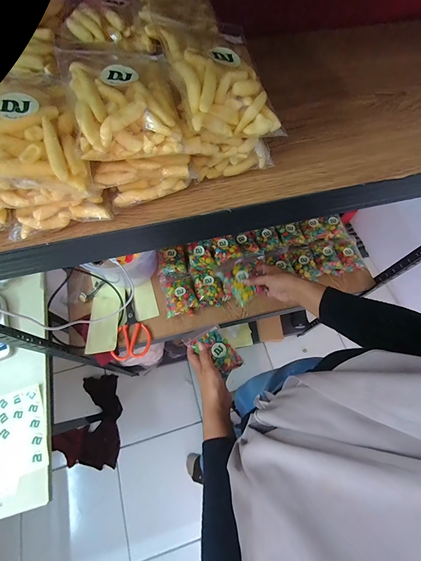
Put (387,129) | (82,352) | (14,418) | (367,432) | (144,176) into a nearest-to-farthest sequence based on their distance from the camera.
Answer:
(367,432) → (144,176) → (387,129) → (14,418) → (82,352)

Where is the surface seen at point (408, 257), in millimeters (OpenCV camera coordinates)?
(512, -59, 692)

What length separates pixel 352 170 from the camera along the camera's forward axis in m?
0.303

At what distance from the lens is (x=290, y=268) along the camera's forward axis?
2.526 ft

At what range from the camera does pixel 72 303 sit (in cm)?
75.6

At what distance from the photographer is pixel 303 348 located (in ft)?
4.549

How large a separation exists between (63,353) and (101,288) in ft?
0.710

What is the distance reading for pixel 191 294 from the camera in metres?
0.735

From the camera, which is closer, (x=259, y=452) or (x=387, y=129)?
(x=259, y=452)

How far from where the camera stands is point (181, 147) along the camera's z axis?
221 mm

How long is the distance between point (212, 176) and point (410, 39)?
0.419 m

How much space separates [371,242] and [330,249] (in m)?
0.944

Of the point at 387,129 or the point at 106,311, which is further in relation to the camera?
the point at 106,311

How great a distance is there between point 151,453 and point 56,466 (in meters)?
0.391

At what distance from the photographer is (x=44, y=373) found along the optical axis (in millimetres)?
617

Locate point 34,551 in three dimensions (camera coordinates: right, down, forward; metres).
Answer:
(-0.683, 1.052, 1.037)

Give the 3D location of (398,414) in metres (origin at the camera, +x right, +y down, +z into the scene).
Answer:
(0.138, 0.098, 0.196)

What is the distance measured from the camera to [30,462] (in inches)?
21.57

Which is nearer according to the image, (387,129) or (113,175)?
(113,175)

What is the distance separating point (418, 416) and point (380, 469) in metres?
0.046

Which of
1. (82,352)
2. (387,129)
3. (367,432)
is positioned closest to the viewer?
(367,432)

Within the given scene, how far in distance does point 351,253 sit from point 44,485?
0.932 m

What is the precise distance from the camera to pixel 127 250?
0.305m
